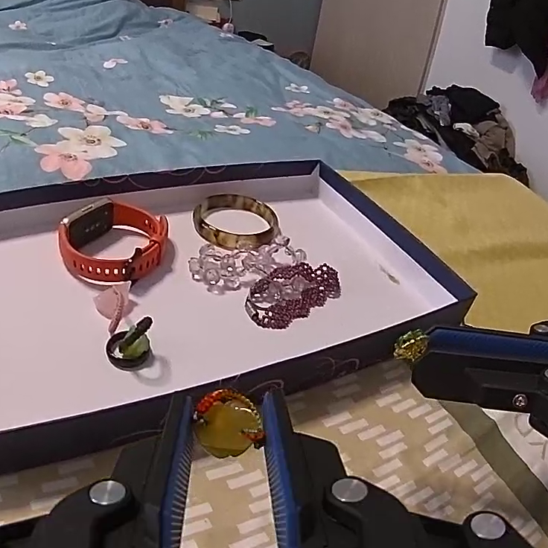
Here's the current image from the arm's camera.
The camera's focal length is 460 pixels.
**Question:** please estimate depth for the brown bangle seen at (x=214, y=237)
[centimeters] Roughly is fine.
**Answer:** 31

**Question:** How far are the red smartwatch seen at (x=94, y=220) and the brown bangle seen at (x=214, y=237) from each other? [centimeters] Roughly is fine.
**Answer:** 8

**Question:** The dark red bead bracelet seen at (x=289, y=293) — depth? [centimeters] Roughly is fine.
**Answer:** 28

